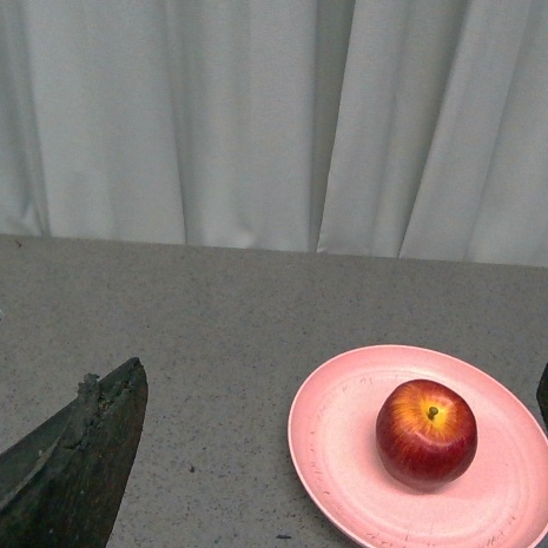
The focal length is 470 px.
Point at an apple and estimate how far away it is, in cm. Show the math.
Pixel: (426, 429)
Opposite edges: (378, 412), (473, 459)
Size in the image = sqrt((473 - 378)^2 + (459 - 412)^2) = 106 px
Physical size: about 7.7 cm
Depth = focal length * physical size / size in the image = 470 * 7.7 / 106 = 34.1 cm
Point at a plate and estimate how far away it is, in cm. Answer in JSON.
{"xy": [490, 515], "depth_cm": 36.6}
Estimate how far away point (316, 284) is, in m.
0.64
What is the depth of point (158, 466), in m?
0.39
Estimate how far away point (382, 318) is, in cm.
58.3
